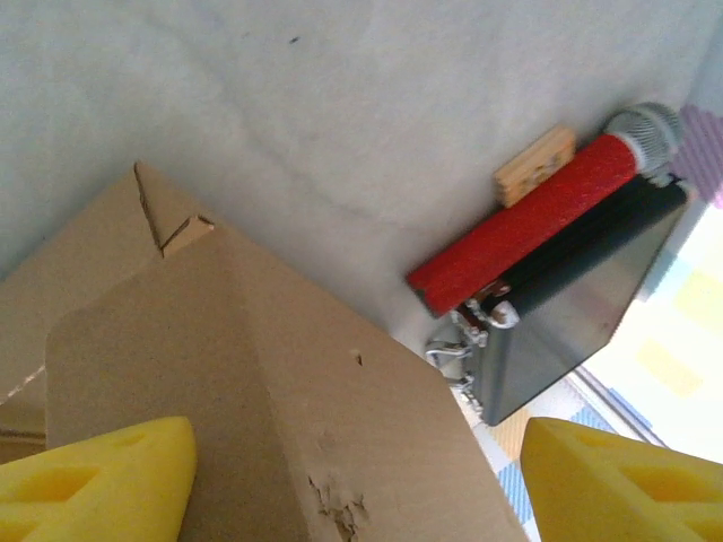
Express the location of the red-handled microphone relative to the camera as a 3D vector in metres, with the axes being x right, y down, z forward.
[0.128, -0.037, 0.318]
